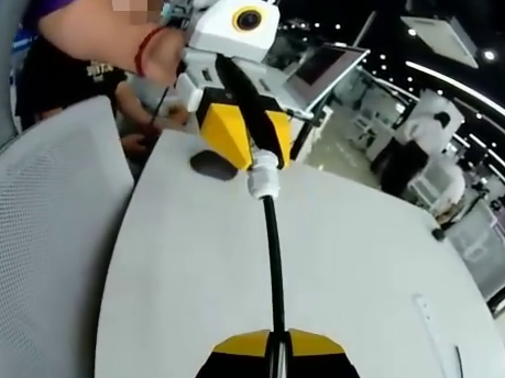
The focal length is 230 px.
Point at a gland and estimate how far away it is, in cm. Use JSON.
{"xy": [264, 181], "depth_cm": 13.6}
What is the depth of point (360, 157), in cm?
390.6
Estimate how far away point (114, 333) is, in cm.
18.5
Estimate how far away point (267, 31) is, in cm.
16.1
